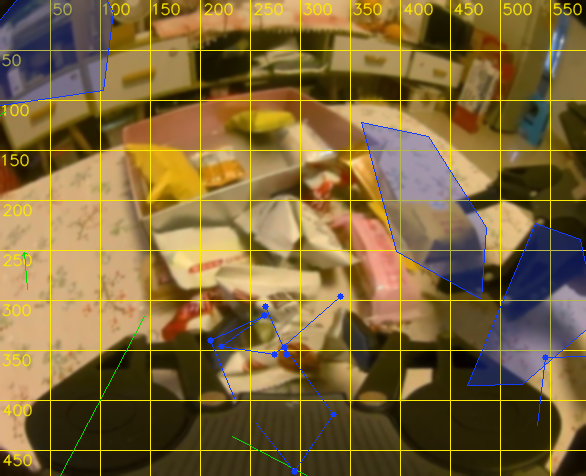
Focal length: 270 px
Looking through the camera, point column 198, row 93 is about 34.2 inches away.
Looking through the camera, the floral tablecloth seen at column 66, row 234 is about 8.9 inches away.
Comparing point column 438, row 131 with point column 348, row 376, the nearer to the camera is point column 348, row 376.
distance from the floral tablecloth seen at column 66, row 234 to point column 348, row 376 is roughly 12.3 inches
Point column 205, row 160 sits 10.9 inches from the camera.
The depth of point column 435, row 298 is 8.4 inches.
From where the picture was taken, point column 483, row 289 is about 6.5 inches away.
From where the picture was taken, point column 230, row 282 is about 5.2 inches away.
